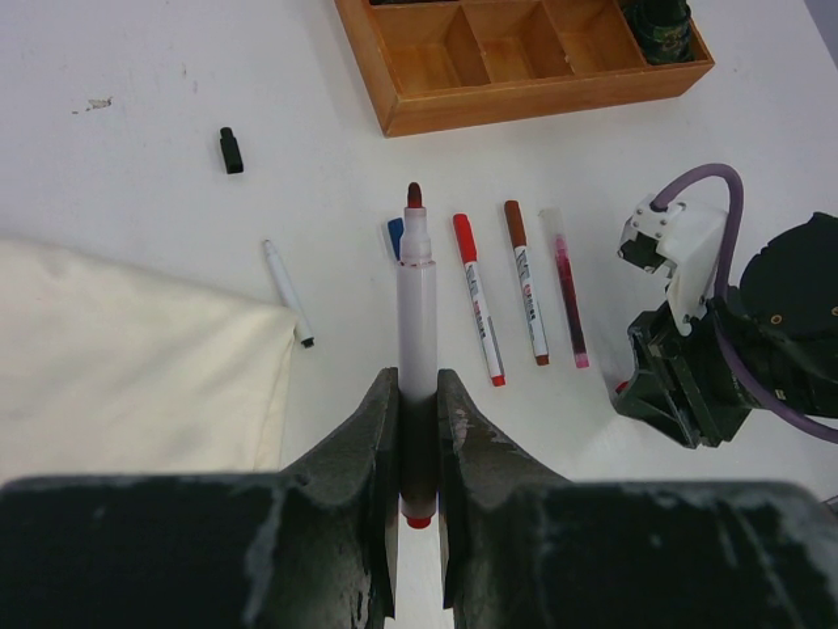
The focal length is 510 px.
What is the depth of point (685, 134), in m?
0.53
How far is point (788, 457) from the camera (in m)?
0.45
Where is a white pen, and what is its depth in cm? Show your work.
Location: (280, 275)
Opposite edges: (265, 240), (309, 346)
Apparent size = √((309 − 265)² + (346 − 240)²) = 115 px
Real size ≈ 8.4 cm
Depth = focal length × real size / apparent size = 510 × 8.4 / 115 = 37.3 cm
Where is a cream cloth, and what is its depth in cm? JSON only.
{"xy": [135, 370], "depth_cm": 31.2}
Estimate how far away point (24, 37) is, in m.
0.36
